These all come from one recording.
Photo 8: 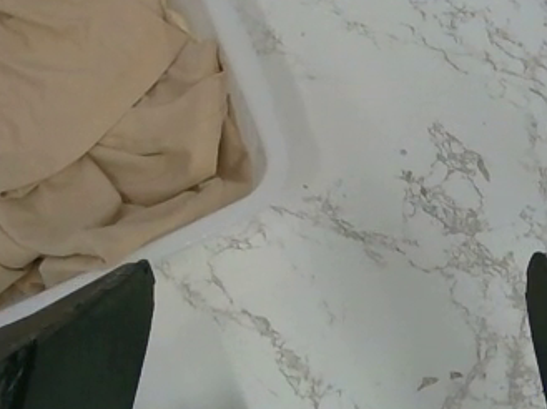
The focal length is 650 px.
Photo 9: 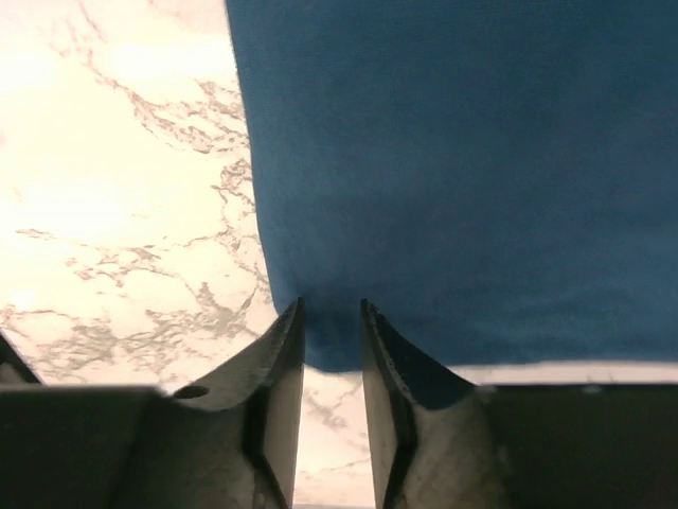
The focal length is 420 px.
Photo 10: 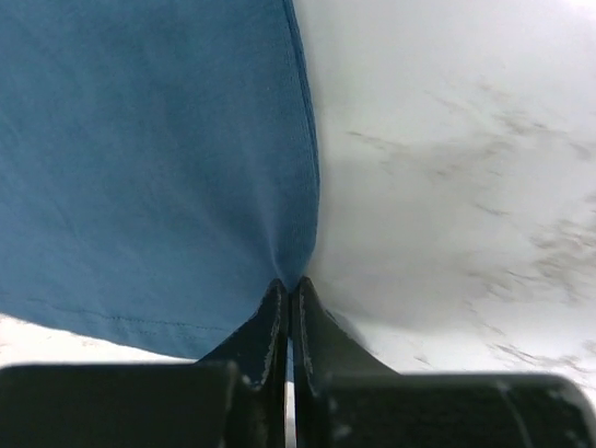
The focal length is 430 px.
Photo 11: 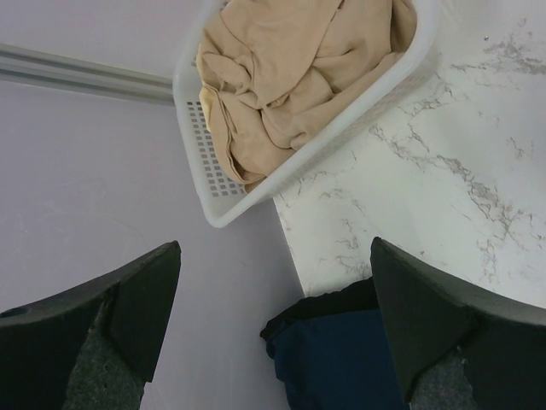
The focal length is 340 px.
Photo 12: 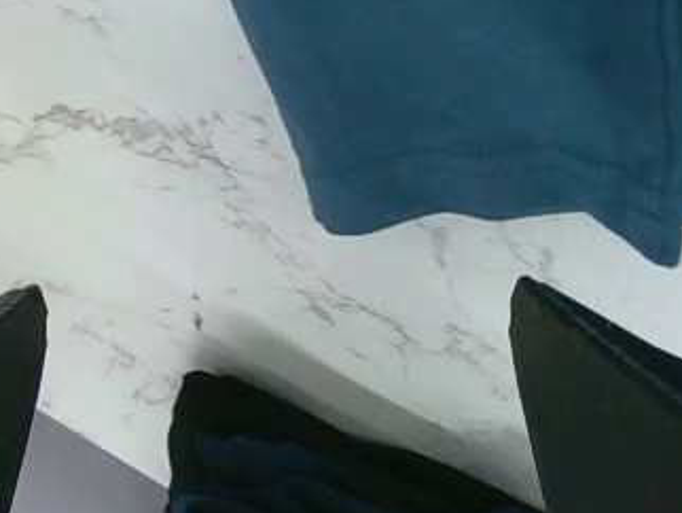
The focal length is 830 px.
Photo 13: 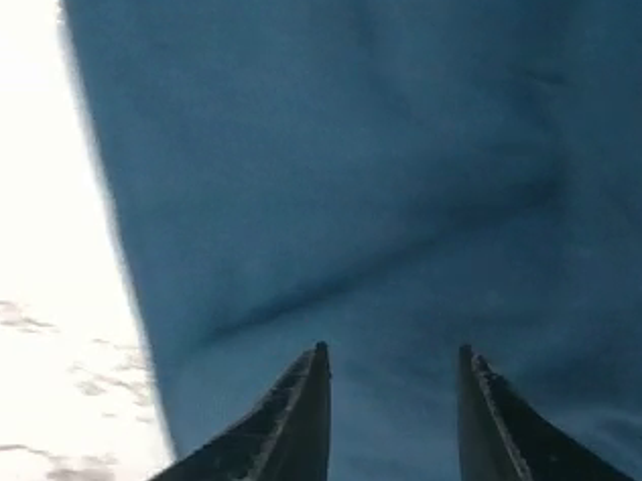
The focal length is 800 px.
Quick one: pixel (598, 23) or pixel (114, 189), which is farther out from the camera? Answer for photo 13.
pixel (114, 189)

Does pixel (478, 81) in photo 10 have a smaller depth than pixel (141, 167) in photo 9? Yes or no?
yes

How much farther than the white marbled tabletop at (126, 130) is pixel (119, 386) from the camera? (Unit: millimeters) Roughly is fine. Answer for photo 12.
132 mm

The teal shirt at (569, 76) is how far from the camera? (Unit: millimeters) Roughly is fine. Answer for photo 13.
162 mm

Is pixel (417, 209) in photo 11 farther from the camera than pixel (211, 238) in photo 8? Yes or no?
no

